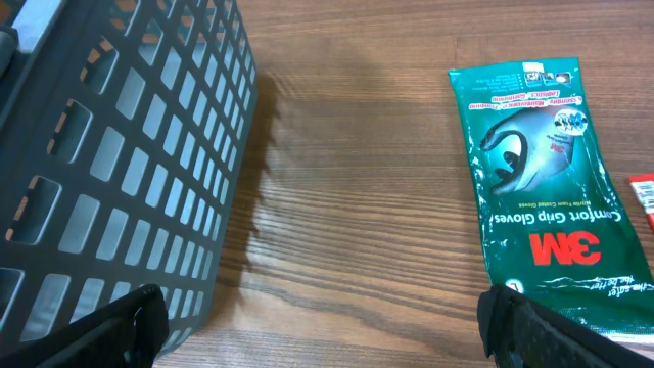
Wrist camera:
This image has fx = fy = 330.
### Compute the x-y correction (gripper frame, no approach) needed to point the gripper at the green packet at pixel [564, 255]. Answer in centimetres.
Aligning the claw with the green packet at pixel [564, 255] in the gripper frame takes 21.7 cm right and 11.8 cm down.

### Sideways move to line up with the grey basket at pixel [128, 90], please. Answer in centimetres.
10.7 cm left to line up with the grey basket at pixel [128, 90].

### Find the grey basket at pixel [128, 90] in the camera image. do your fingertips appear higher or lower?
The fingertips are lower in the camera image.

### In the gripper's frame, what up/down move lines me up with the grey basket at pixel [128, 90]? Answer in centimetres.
The TCP, moving up or down in gripper coordinates to center on the grey basket at pixel [128, 90], needs to go 4.0 cm up.

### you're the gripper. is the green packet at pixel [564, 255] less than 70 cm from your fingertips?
yes

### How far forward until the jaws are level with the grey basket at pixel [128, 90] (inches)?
That'd be 4.4 in.

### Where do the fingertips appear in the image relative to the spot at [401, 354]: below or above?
The fingertips appear above the spot at [401, 354] in the image.

